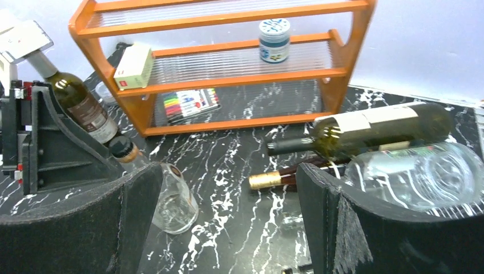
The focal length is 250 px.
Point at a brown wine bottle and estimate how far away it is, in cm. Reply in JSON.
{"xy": [77, 102], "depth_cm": 49.5}
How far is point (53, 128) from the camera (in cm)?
23.4
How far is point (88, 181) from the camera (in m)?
0.263
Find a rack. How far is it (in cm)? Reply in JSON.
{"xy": [219, 65], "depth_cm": 55.1}
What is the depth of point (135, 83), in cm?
50.0
